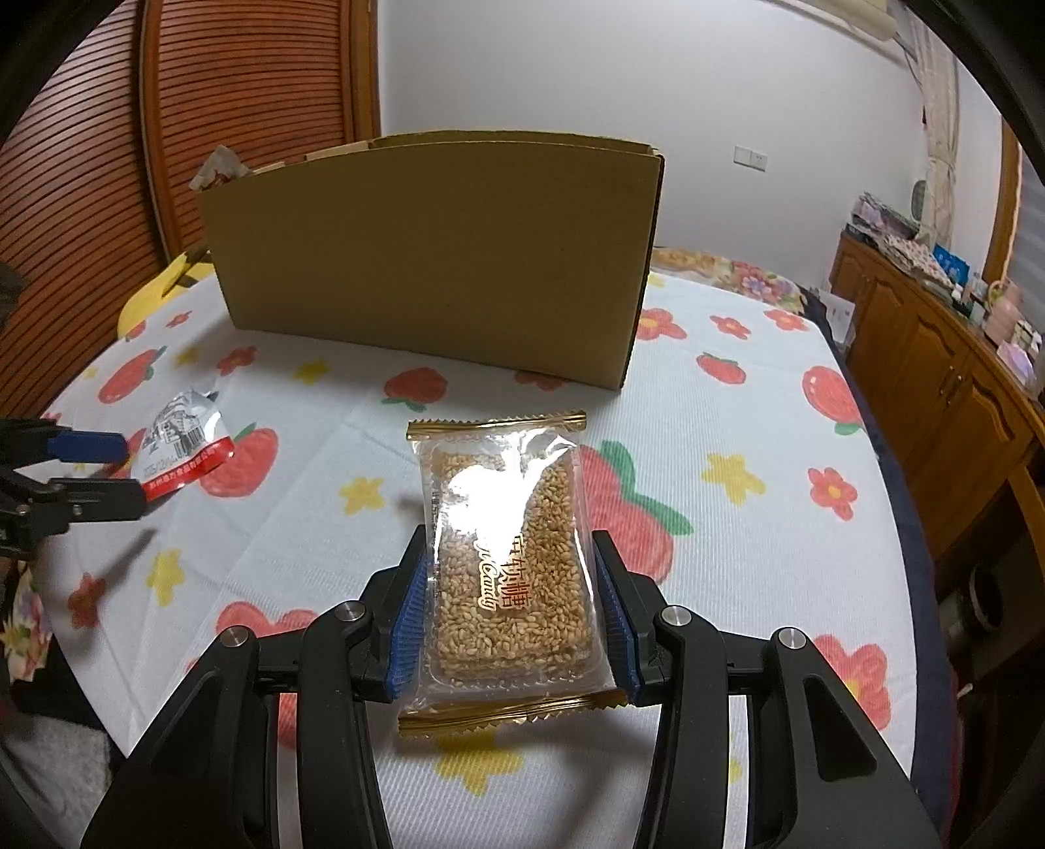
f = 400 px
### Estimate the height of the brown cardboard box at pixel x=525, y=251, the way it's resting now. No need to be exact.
roughly 120 mm

